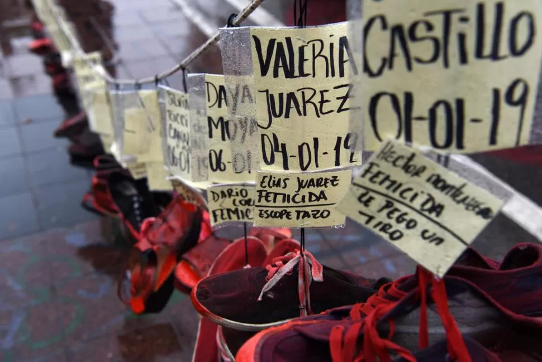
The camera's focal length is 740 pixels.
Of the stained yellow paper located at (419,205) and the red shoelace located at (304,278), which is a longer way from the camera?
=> red shoelace
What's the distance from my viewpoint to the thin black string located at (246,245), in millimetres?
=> 1046
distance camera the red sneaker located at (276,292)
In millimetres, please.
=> 908
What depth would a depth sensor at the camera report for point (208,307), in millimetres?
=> 905
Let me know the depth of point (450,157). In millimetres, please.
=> 698
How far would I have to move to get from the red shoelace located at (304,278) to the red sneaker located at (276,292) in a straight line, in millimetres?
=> 44
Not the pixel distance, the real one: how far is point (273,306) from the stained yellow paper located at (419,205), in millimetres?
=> 281
